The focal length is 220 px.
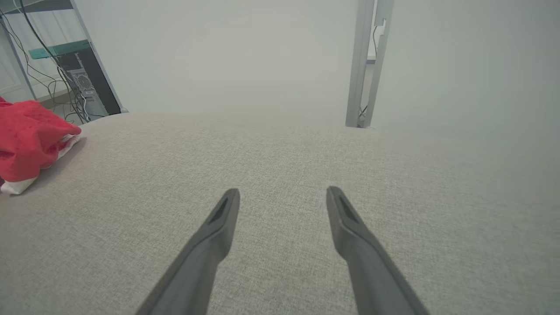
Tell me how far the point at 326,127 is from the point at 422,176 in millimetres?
168

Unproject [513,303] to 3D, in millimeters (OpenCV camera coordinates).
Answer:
(143, 78, 122)

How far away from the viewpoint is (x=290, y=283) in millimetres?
143

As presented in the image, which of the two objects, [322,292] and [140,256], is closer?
[322,292]

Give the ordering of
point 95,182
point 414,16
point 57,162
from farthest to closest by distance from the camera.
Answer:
point 414,16, point 57,162, point 95,182

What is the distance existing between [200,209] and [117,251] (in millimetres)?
73

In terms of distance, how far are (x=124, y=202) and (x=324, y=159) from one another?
221 millimetres

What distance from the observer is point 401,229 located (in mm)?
169

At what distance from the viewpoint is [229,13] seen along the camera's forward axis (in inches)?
22.51

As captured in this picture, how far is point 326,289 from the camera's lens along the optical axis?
0.138 m

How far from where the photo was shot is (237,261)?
158 mm

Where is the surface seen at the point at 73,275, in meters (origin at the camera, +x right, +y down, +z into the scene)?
(-0.161, 0.079, 0.163)

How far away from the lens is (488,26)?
0.404 metres

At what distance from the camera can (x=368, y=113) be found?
603 millimetres

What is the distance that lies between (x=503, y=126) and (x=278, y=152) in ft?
1.910

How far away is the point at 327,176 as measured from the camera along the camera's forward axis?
22.9 centimetres

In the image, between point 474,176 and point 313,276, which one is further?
point 474,176

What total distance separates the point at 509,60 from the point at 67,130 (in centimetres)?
82.4

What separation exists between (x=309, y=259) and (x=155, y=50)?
869 mm

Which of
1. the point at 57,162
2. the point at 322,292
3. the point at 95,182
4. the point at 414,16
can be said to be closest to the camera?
the point at 322,292

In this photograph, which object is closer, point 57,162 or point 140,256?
point 140,256

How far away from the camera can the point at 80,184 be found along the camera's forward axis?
0.840 feet

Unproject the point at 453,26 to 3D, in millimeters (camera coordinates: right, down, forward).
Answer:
(360, -309, 428)
